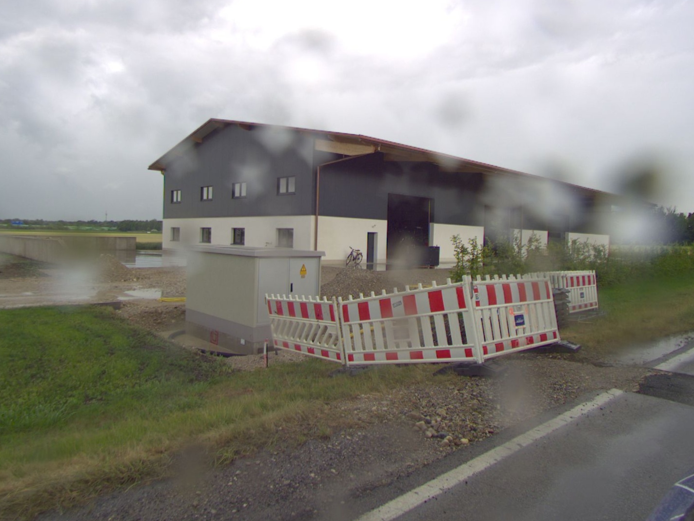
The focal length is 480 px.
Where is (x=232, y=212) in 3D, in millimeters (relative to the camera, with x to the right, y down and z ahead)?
(-8956, -3567, 37033)

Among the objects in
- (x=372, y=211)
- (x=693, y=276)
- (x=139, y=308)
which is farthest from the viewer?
(x=372, y=211)

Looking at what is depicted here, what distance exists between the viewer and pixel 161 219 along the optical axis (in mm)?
45604

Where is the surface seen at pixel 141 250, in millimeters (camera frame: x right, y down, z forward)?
(-22079, -1019, 50081)

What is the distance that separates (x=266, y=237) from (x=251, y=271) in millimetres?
24092

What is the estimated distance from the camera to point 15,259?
953 inches

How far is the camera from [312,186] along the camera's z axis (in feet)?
100.0

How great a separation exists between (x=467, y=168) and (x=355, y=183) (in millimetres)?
10428

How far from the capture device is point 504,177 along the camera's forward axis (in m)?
44.0

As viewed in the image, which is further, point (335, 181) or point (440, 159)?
point (440, 159)

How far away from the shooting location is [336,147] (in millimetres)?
29029

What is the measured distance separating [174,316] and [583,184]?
149ft

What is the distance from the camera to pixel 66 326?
366 inches

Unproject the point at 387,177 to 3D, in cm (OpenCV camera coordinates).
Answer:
(290, -581, 3575)

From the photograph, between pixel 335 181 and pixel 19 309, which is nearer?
pixel 19 309

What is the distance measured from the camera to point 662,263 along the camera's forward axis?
25641 mm

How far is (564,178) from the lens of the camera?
45.1 metres

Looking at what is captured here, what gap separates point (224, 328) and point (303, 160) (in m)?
21.5

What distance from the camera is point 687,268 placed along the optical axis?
96.9 ft

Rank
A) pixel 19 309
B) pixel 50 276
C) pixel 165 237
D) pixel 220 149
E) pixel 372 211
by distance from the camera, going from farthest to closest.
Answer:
pixel 165 237, pixel 220 149, pixel 372 211, pixel 50 276, pixel 19 309

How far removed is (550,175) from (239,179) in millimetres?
26602

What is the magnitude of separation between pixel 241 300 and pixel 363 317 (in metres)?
4.29
